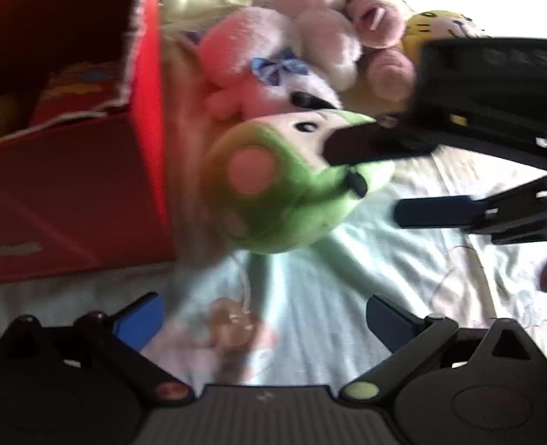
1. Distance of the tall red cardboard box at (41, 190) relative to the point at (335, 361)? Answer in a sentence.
The point at (335, 361) and the tall red cardboard box at (41, 190) are 18.1 cm apart.
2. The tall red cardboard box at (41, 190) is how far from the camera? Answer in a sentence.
Looking through the camera, the tall red cardboard box at (41, 190) is about 9.3 cm away.
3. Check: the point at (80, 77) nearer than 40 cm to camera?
yes
